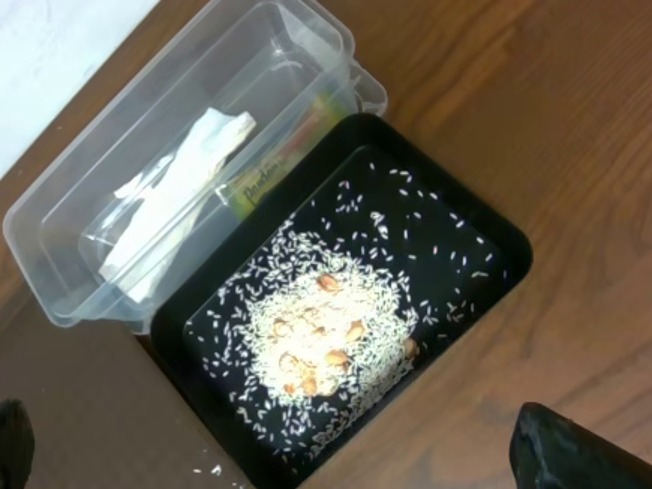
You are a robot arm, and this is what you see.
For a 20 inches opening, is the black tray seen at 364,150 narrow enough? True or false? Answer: true
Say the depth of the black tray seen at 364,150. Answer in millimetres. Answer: Maybe 427 millimetres.
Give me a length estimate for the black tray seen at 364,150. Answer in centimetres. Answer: Estimated 28.7 centimetres.
